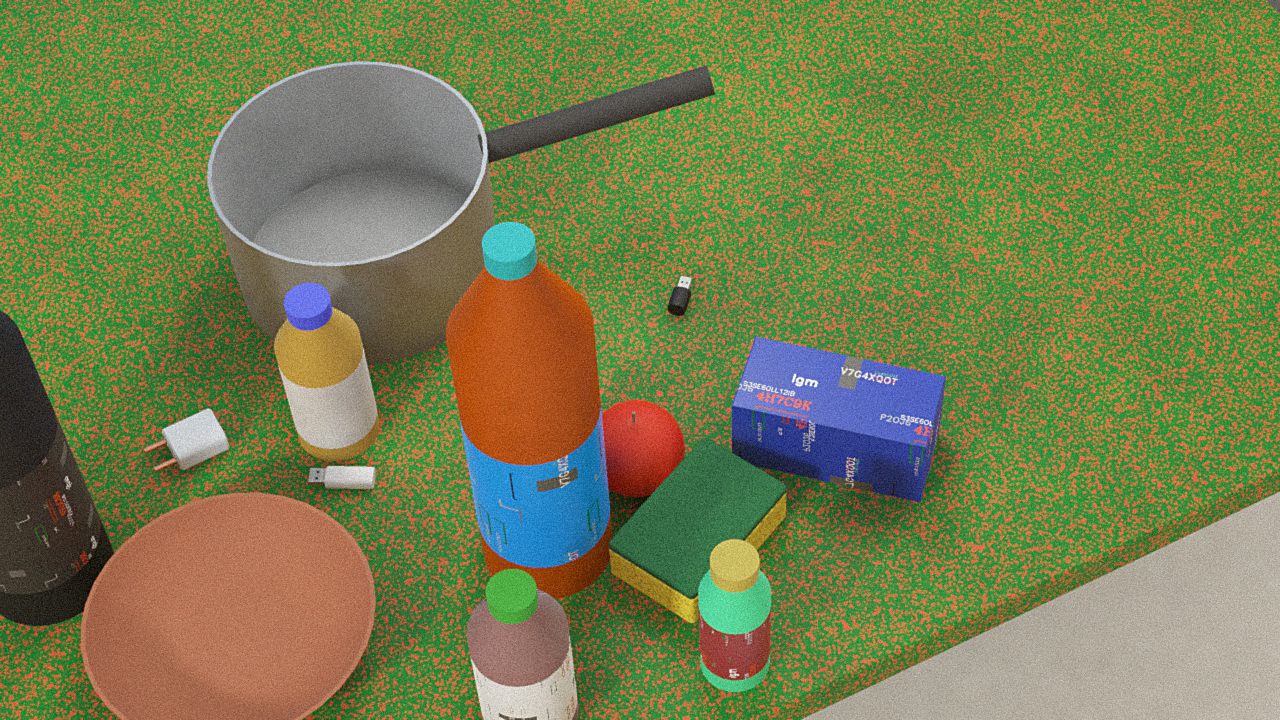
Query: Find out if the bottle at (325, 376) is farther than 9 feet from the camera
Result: nope
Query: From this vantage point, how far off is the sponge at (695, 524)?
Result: around 4.6 feet
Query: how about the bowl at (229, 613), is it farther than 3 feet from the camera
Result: yep
